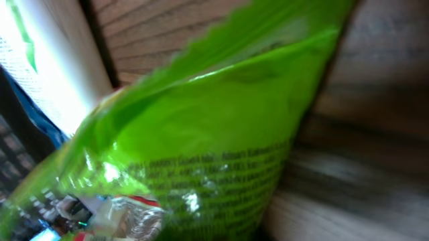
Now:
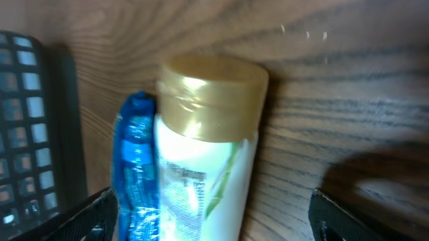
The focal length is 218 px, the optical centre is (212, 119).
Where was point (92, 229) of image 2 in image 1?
on the gripper
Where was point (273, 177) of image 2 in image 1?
[109, 29]
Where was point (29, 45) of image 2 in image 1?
out of view
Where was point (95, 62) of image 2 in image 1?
out of view
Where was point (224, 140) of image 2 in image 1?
out of view
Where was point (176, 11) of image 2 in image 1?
out of view
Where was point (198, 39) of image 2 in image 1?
out of view
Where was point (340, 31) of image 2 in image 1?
out of view
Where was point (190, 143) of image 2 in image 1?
out of view
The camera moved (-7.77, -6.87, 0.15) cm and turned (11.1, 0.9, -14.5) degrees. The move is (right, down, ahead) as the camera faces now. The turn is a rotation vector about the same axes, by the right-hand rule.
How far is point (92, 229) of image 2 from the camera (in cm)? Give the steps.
In image 1: it moves with the camera, so can't triangulate
Depth ≈ 7.8 cm
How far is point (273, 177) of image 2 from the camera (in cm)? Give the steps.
In image 1: (109, 29)
Lens distortion: small
With the camera's turn undone = (109, 29) rotated by (-11.1, -0.9, 14.5) degrees = (131, 53)
Parallax in x = 131 - 273 = -142 px
Pixels from centre = 131 - 212 = -81 px
Depth = (focal length × move right - pixels from centre × move ahead) / parallax = (218 × (-7.77) - (-81) × 0.15) / (-142) = (-1693.86 - (-12.15)) / (-142) = -1681.71 / (-142) = 11.8 cm
